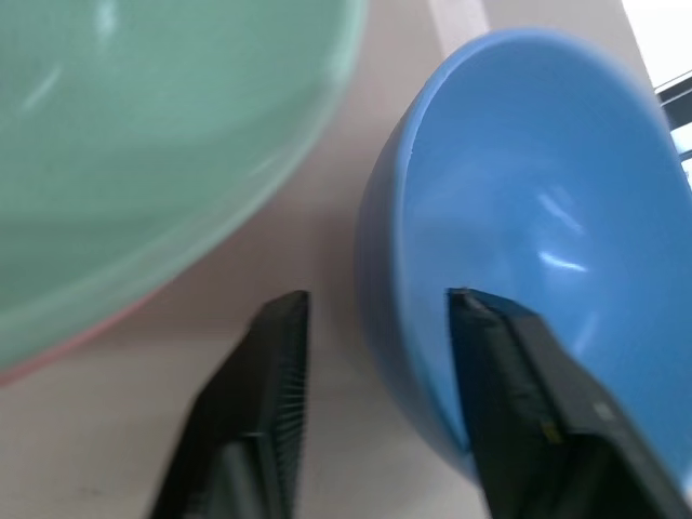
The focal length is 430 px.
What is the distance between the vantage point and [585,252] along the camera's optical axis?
6.80 inches

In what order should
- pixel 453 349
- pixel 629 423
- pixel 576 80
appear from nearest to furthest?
1. pixel 629 423
2. pixel 453 349
3. pixel 576 80

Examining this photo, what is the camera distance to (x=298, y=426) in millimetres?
80

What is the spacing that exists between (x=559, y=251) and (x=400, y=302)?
0.113 meters

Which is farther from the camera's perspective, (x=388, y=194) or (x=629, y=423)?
(x=388, y=194)

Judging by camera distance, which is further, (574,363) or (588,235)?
(588,235)

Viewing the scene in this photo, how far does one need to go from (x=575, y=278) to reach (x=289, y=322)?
0.141 metres

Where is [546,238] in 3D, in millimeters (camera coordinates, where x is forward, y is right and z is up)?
(173, 84, 8)

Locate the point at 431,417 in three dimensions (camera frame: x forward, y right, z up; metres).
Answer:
(0.090, 0.019, -0.034)

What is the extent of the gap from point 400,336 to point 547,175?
11.1 cm

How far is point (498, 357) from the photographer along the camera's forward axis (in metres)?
0.070

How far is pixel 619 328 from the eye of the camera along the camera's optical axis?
165mm

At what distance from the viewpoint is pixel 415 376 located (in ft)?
0.300

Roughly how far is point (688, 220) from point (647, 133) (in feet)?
0.117

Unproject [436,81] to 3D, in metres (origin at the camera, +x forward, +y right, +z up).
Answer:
(0.097, 0.022, 0.041)

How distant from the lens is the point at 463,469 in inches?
3.39

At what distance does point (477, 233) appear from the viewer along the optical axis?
160mm

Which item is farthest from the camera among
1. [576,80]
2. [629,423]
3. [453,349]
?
[576,80]

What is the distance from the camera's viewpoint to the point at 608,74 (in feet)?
0.444

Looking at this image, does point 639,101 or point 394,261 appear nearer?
point 394,261

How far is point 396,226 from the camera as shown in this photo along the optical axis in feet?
0.292

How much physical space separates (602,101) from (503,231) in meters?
0.055

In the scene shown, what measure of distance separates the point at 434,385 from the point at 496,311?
0.076ft
